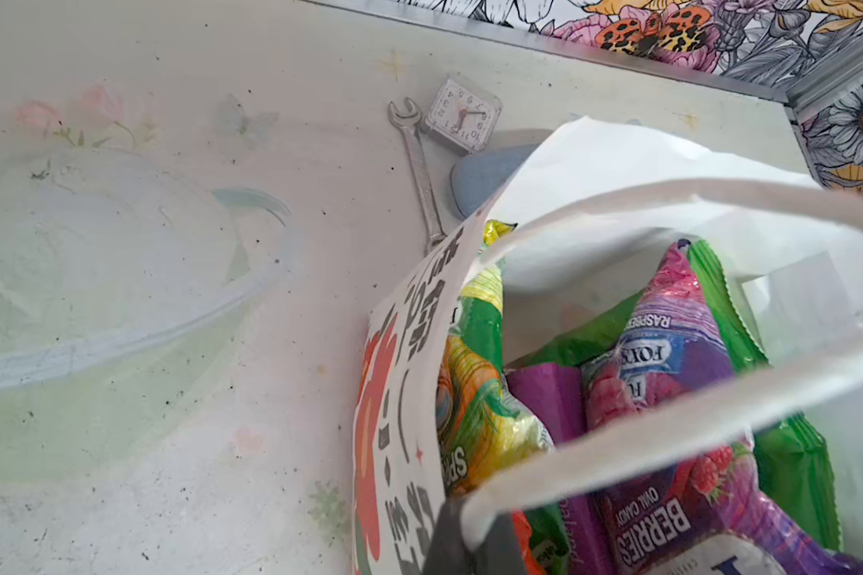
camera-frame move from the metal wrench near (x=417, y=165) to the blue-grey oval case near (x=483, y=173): 0.056m right, 0.007m down and 0.012m back
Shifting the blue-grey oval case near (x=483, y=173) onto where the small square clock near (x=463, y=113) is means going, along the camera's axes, 0.017m left, 0.053m up and 0.028m forward.
